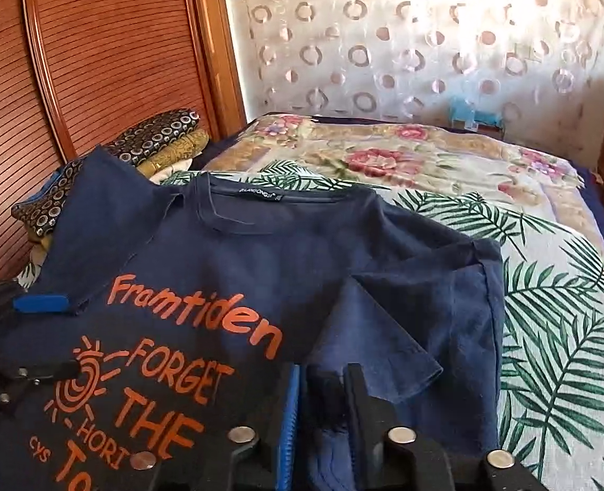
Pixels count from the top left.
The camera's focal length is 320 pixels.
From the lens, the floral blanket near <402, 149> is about 1.1 meters away.
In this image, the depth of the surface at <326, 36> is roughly 1.7 meters.
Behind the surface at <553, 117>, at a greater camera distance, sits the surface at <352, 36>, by 0.3 meters.
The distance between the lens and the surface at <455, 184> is 0.9 meters.
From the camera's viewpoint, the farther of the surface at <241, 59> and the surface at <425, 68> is the surface at <241, 59>.
